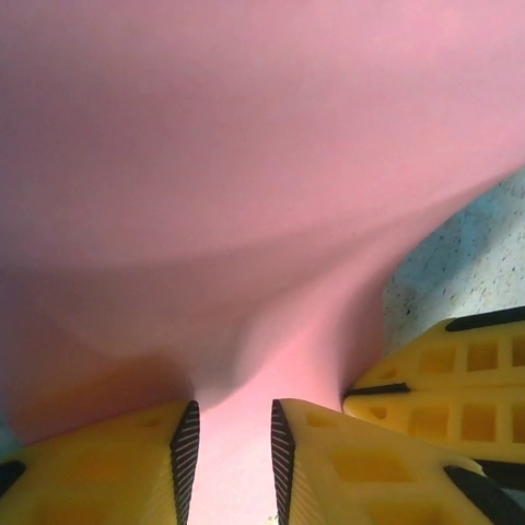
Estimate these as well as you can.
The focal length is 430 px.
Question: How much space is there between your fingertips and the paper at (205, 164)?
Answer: It measures 0.055 meters.

